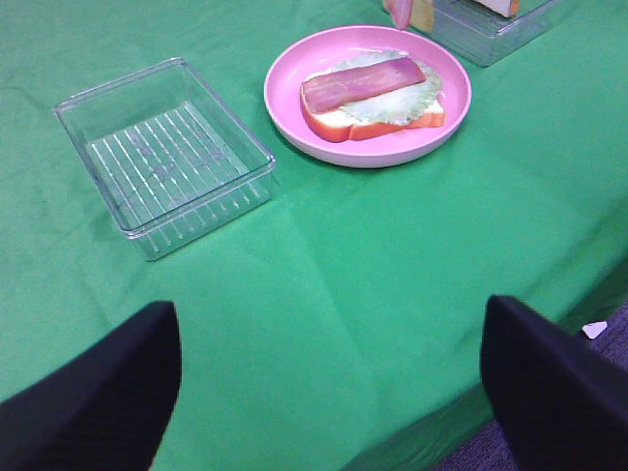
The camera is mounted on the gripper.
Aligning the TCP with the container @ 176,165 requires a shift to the left.
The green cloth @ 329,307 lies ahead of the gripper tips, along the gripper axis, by 9.4 inches.
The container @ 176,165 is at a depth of 19.5 inches.
